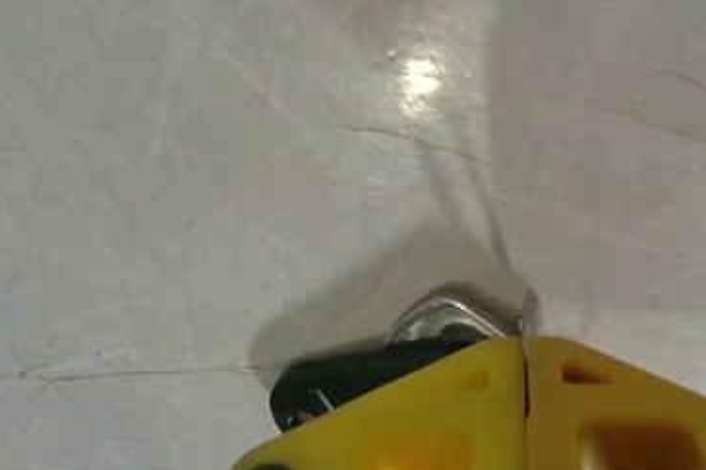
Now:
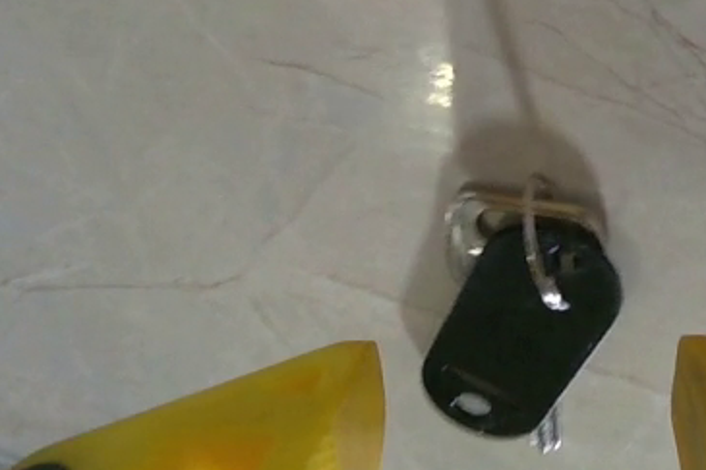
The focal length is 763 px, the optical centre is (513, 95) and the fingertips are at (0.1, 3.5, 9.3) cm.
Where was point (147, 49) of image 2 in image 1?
[198, 117]
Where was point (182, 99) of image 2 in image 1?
[240, 171]
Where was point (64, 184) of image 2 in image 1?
[96, 267]
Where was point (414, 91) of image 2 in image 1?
[521, 152]
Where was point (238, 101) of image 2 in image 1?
[308, 170]
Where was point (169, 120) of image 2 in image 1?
[223, 194]
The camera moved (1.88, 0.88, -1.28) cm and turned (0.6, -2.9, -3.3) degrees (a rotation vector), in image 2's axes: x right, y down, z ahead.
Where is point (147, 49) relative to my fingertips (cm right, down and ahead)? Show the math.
In image 1: (198, 117)
Lens distortion: small
With the camera's turn undone = (198, 117) rotated by (-0.6, 2.9, 3.3) degrees = (241, 108)
Shift in x = 241 - 147 = 94 px
Pixels from centre = 241 - 513 = -272 px
Depth = (focal length × move right - pixels from centre × move ahead) / shift = (763 × 1.88 - (-272) × (-1.28)) / 94 = (1434.44 - 348.16) / 94 = 1086.28 / 94 = 11.6 cm
Right of the camera = (x - centre x) × depth / focal length = (147 - 513) × 11.6 / 763 = -5.6 cm
Down from the camera = (y - centre y) × depth / focal length = (49 - 95) × 11.6 / 763 = -0.7 cm
Offset = (right, down, depth) - fingertips = (-5.6, -0.7, 11.6) - (0.1, 3.5, 9.3) = (-5.7, -4.2, 2.3) cm
Between the fingers? no
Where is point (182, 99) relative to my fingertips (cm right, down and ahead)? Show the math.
In image 1: (240, 171)
Lens distortion: small
With the camera's turn undone = (240, 171) rotated by (-0.6, 2.9, 3.3) degrees = (279, 163)
Shift in x = 279 - 182 = 97 px
Pixels from centre = 279 - 513 = -234 px
Depth = (focal length × move right - pixels from centre × move ahead) / shift = (763 × 1.88 - (-234) × (-1.28)) / 97 = (1434.44 - 299.52) / 97 = 1134.92 / 97 = 11.7 cm
Right of the camera = (x - centre x) × depth / focal length = (182 - 513) × 11.7 / 763 = -5.1 cm
Down from the camera = (y - centre y) × depth / focal length = (99 - 95) × 11.7 / 763 = 0.1 cm
Offset = (right, down, depth) - fingertips = (-5.1, 0.1, 11.7) - (0.1, 3.5, 9.3) = (-5.2, -3.4, 2.4) cm
Between the fingers? no
